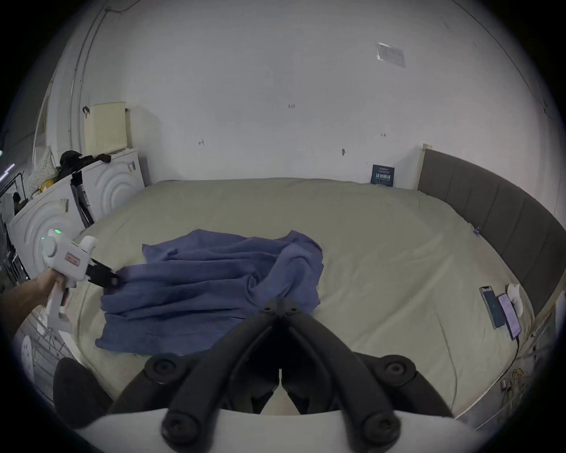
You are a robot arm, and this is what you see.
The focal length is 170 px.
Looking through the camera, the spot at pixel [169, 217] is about 55.6 centimetres away.
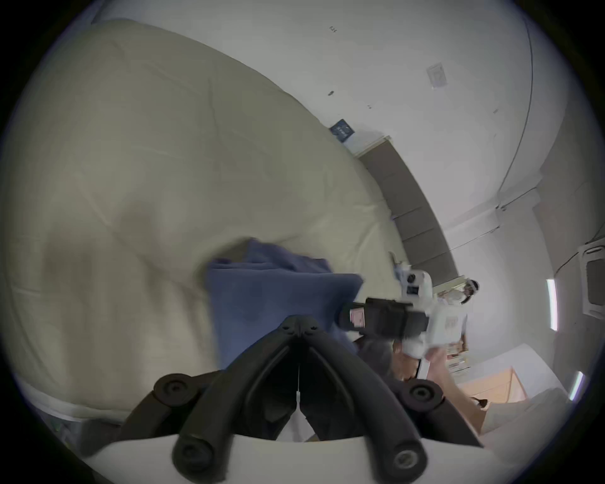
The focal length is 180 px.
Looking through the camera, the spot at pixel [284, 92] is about 70.3 centimetres away.
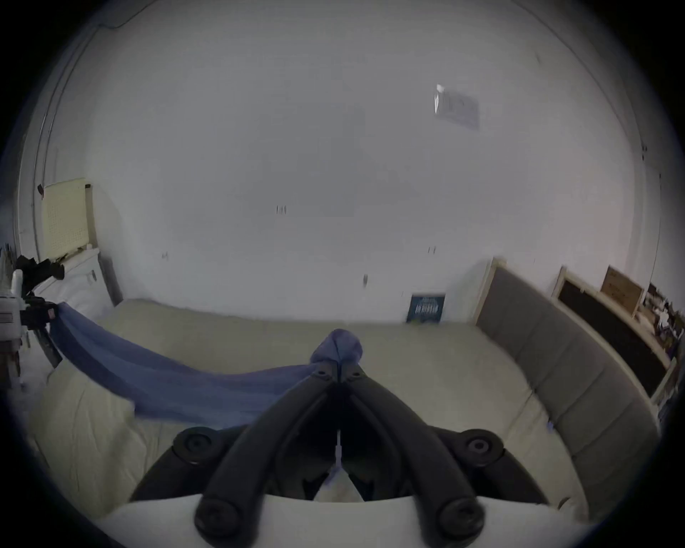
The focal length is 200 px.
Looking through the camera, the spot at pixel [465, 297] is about 86.3 centimetres away.
